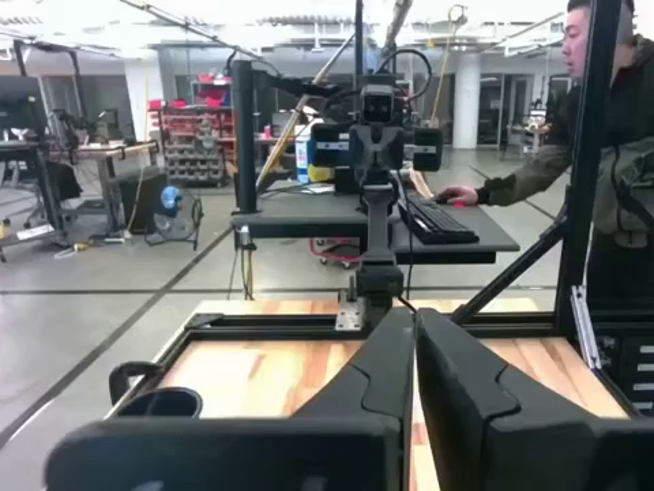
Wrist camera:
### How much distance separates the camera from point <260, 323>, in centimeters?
77.4 centimeters

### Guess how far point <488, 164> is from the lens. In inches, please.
148.4 inches

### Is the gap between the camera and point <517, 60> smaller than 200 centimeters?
no

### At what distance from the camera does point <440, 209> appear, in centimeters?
145.6 centimeters

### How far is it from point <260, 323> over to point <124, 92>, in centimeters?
455.3 centimeters

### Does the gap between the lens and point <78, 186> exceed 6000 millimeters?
no

